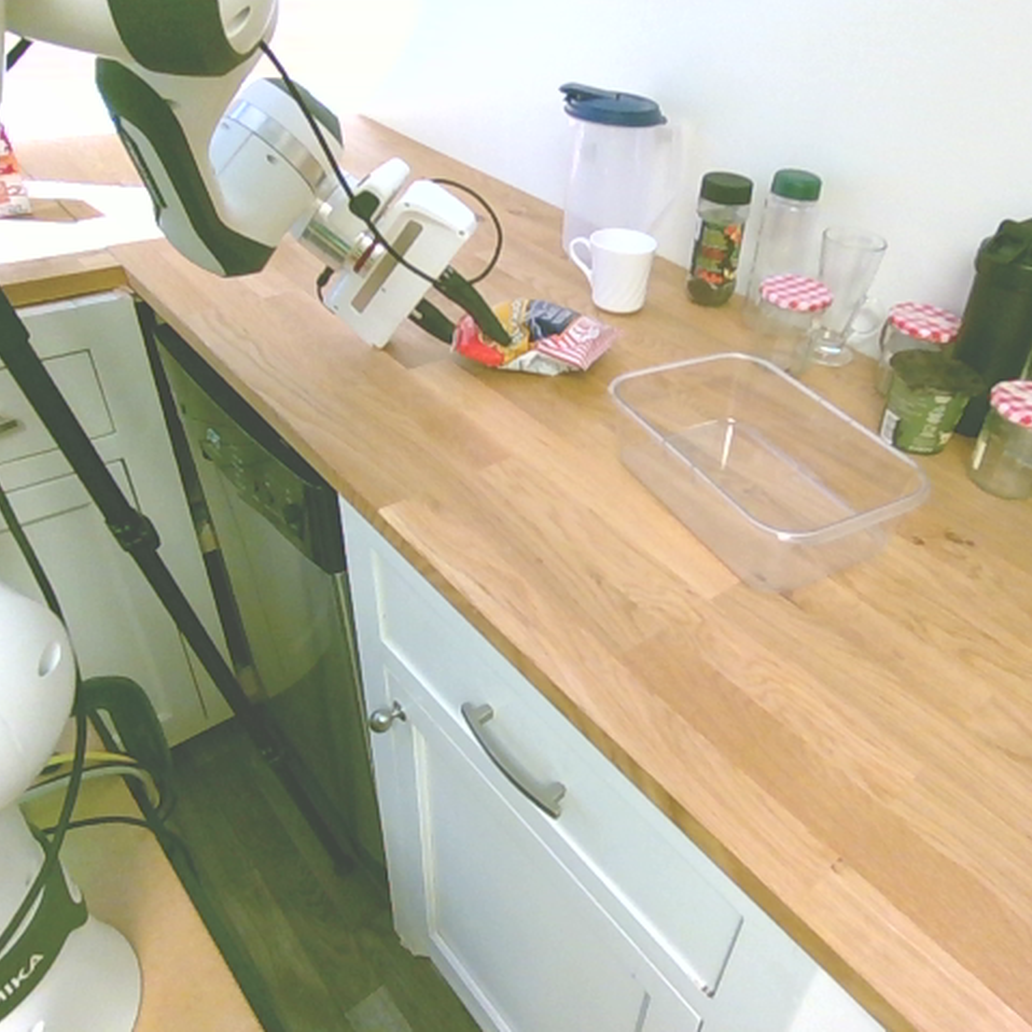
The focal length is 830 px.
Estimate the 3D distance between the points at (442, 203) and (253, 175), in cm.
17.7
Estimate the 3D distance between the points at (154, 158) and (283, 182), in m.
0.134
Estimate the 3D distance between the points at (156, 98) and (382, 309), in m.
0.363
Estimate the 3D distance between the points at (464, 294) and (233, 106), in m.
0.261
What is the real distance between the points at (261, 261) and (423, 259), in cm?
16.4
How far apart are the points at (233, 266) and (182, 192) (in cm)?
9.9
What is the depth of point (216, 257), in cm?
70.7
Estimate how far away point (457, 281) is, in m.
0.873
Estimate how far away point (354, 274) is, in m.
0.874
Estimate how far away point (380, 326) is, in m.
0.915
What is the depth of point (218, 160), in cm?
69.3
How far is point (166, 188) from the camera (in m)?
0.631
